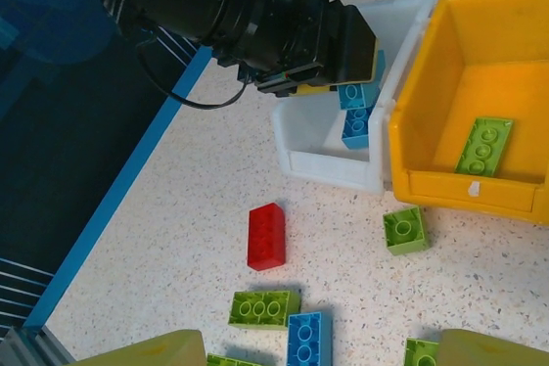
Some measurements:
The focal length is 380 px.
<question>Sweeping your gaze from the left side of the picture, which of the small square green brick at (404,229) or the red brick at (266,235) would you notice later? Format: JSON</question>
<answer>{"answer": "the small square green brick"}</answer>
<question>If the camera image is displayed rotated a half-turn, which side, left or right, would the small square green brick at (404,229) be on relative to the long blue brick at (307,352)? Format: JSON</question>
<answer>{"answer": "left"}</answer>
